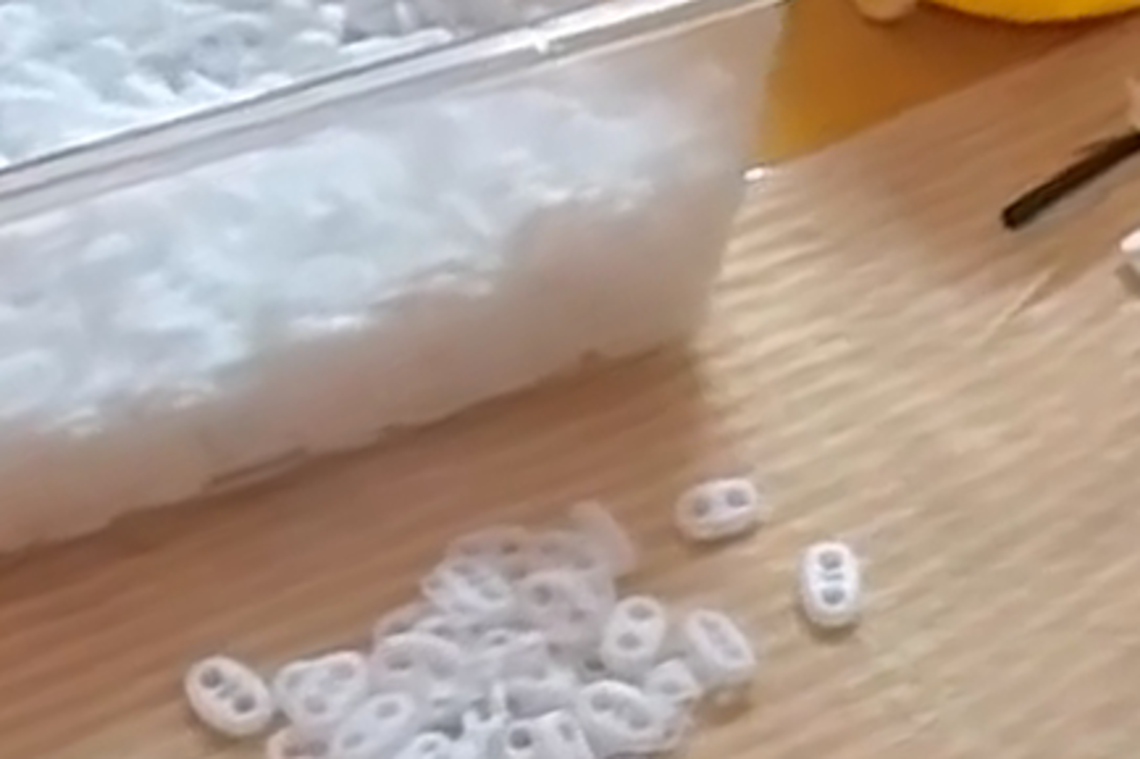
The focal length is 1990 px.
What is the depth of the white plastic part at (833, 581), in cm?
48.9
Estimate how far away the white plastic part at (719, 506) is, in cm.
50.0
